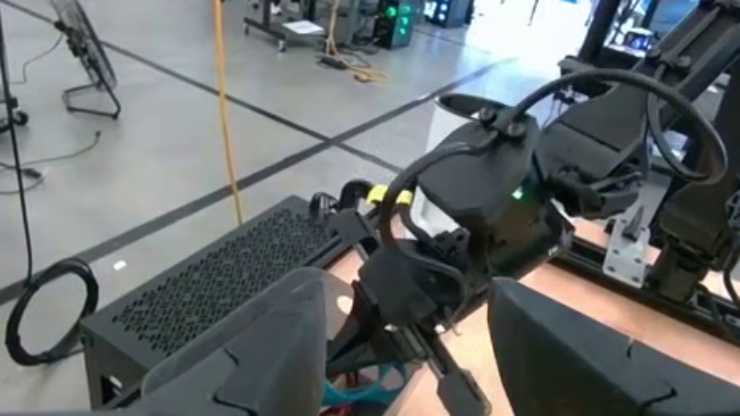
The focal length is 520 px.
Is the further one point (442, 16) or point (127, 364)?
point (442, 16)

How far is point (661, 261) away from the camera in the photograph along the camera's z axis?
0.659 m

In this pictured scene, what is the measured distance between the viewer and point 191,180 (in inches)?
92.47

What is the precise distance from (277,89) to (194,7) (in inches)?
87.26

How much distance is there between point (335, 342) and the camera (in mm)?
395

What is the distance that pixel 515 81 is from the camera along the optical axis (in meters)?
4.899

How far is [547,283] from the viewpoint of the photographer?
0.667 m

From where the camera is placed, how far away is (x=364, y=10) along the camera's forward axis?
505.5 centimetres

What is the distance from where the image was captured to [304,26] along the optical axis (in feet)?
15.492

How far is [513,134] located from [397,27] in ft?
16.602

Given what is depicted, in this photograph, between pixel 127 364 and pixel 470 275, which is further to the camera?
pixel 127 364

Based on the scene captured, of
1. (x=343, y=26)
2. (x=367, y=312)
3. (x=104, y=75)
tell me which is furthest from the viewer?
(x=343, y=26)

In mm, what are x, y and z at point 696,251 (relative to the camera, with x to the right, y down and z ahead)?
(396, 53, 630)

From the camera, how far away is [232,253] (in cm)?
102.1

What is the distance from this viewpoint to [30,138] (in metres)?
2.373

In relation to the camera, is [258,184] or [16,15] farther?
[16,15]

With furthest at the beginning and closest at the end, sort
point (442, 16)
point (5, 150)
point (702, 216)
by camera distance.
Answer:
point (442, 16), point (5, 150), point (702, 216)

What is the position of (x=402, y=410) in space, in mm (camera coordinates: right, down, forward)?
(28, 179, 455)

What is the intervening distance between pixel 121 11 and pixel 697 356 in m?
5.016

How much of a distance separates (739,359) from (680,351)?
0.246 ft

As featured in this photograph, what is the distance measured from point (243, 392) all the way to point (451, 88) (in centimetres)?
453.0

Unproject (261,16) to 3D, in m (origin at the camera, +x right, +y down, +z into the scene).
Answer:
(-1.045, -1.831, 4.870)

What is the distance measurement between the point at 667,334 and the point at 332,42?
4293 millimetres
